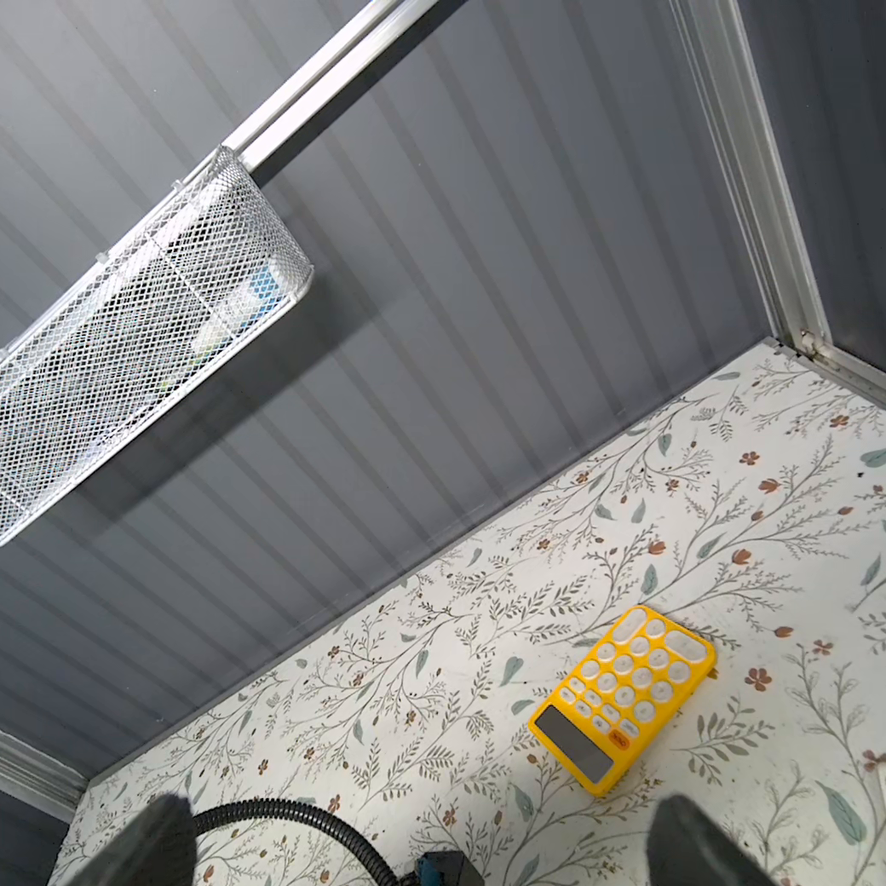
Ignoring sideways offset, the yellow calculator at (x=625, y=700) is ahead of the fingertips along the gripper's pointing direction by 26.5 cm.
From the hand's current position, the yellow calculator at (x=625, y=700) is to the right.
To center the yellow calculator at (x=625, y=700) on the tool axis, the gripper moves 16.0 cm right and 24.0 cm down.
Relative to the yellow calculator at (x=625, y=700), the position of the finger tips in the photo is lower.
